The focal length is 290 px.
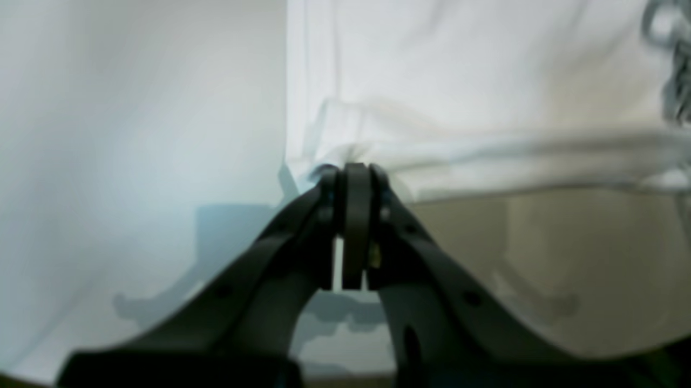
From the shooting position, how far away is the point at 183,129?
0.570ft

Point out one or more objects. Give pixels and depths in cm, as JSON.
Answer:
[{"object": "cloth", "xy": [486, 81], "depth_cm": 17.1}]

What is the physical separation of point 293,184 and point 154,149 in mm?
85

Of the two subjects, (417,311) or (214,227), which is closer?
(417,311)

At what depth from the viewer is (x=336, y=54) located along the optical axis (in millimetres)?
166

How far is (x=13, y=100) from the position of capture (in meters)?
0.169

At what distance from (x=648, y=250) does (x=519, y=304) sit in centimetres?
9.4

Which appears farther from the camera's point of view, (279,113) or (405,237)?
(279,113)

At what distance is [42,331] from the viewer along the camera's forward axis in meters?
0.186

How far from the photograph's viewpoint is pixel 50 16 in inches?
6.48

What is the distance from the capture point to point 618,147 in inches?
6.45

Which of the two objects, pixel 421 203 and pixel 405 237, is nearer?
pixel 405 237

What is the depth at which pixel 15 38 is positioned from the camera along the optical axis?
0.542 ft

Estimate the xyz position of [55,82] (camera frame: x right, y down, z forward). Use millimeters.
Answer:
(-174, -67, 169)

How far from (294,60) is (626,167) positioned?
0.197m

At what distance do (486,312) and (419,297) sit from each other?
1.7 centimetres

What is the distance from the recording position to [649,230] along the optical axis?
177 mm

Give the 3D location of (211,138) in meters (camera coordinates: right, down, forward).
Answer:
(-0.083, -0.035, 0.175)
